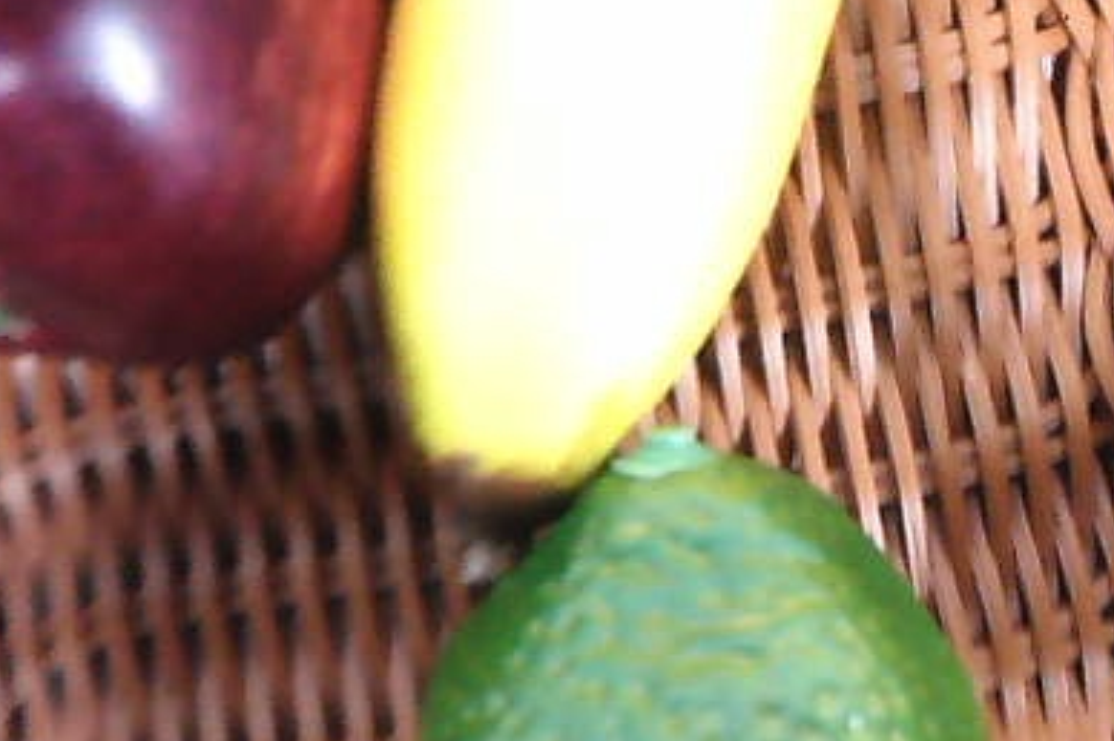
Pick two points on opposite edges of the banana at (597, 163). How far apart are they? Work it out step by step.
Actual size ≈ 3.7 cm
Edge pixels: (381, 117), (777, 202)
Size in pixels = √((777 - 381)² + (202 - 117)²) = 405 px
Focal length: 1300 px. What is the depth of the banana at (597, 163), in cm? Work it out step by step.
Distance from the camera = focal length · actual size / size in pixels = 1300 · 3.7 / 405 = 11.9 cm
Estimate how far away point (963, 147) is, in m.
0.156
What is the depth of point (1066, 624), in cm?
16.0
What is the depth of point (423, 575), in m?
0.155
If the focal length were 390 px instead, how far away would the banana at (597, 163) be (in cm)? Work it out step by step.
Distance from the camera = focal length · actual size / size in pixels = 390 · 3.7 / 405 = 3.6 cm
